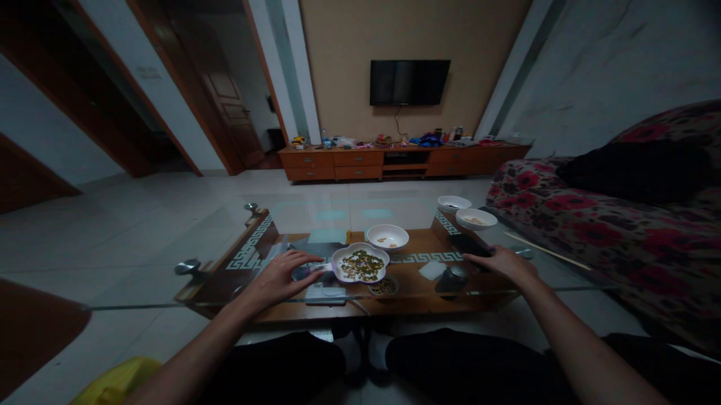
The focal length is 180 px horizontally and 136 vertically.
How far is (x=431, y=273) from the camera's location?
772 mm

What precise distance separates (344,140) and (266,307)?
75.78 inches

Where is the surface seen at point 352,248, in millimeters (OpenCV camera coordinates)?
(-14, 172, 497)

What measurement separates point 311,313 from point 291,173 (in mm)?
1665

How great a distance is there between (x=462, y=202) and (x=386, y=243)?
413 millimetres

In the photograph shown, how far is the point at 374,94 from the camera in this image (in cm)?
443.0

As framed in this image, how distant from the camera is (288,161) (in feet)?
5.790

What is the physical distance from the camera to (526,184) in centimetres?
103.1

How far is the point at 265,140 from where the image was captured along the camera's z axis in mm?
3378

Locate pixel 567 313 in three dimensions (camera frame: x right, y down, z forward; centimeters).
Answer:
(33.8, 23.5, 28.1)

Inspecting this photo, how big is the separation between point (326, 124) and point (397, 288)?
2079 mm

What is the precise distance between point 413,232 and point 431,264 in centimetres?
30.9

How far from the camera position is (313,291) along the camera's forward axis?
0.693 m

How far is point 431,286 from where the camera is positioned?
0.713m

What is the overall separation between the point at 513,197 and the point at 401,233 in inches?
41.68

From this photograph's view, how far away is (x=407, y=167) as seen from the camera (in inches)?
74.93

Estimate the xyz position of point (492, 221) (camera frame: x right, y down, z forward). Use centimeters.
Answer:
(45.8, 8.3, 59.7)

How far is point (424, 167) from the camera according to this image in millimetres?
1938
